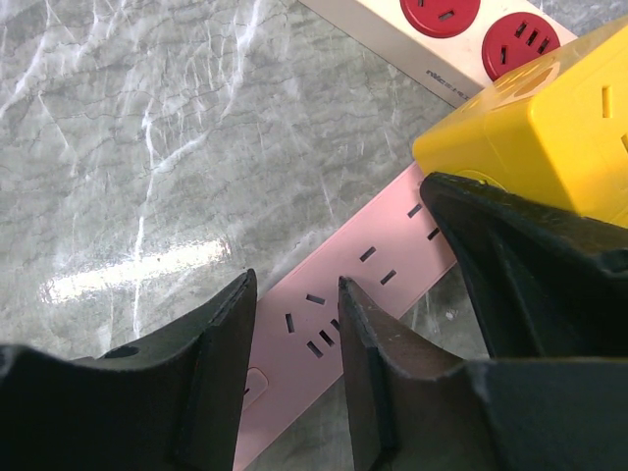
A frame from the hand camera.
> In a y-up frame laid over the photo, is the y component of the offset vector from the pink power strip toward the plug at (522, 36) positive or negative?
positive
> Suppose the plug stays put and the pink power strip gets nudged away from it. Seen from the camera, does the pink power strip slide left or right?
left
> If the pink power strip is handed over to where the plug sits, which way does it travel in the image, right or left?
right
